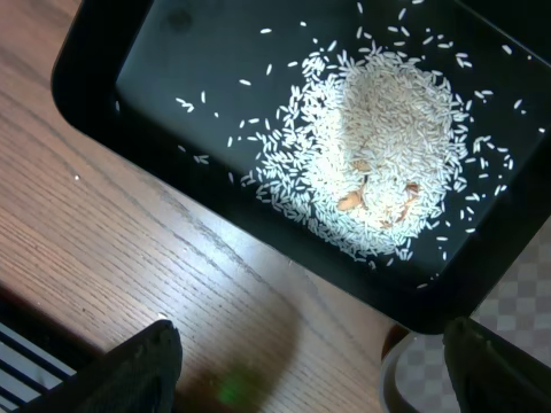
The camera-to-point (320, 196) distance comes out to 24.2 centimetres.
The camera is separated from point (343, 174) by 23.6 centimetres.
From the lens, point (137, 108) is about 24.8 centimetres away.
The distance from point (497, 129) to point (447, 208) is 5.8 centimetres.
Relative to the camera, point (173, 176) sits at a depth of 23.3 centimetres.
